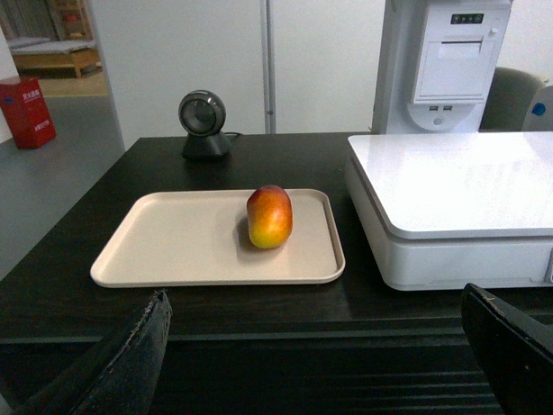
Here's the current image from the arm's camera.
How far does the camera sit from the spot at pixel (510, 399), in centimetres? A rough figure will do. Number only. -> 8
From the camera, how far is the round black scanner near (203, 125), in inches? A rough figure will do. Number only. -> 29
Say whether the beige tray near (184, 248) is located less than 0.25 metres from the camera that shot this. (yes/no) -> no
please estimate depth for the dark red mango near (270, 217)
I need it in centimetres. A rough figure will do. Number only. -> 45
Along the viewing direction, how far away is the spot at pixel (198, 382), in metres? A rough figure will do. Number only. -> 0.39
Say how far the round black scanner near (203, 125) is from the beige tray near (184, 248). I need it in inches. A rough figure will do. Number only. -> 13
